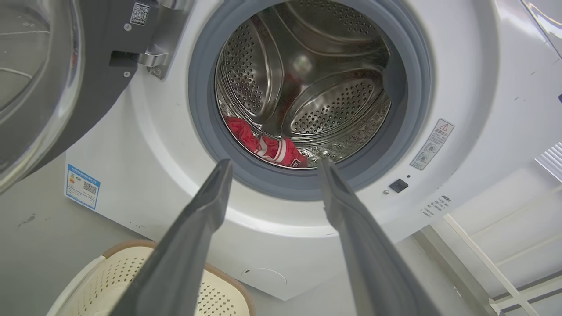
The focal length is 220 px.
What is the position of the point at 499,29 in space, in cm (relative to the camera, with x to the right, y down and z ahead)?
(24.2, -13.5, 22.4)

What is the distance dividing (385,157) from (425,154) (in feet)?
0.195

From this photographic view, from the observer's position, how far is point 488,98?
26.6cm

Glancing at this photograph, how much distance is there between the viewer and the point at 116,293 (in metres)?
0.413

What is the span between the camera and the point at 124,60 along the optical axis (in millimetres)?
246

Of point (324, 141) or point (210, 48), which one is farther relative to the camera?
point (324, 141)

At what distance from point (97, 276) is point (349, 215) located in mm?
460

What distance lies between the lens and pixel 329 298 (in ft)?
2.352

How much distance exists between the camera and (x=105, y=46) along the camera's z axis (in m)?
0.212

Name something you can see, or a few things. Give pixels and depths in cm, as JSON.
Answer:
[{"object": "steel drum", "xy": [307, 79], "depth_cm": 66.8}, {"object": "clothes", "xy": [267, 147], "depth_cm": 52.6}]

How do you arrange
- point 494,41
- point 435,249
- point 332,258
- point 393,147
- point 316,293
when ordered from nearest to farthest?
point 494,41 < point 393,147 < point 332,258 < point 316,293 < point 435,249

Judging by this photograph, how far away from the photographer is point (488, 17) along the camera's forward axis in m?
0.223

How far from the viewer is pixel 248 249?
478 millimetres

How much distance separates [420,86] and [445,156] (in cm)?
12.7

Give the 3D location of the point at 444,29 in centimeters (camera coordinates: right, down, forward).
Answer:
(19.2, -14.4, 24.5)

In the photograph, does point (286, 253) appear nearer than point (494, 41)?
No

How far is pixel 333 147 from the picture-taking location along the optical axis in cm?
71.5

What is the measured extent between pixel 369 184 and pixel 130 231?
545 mm
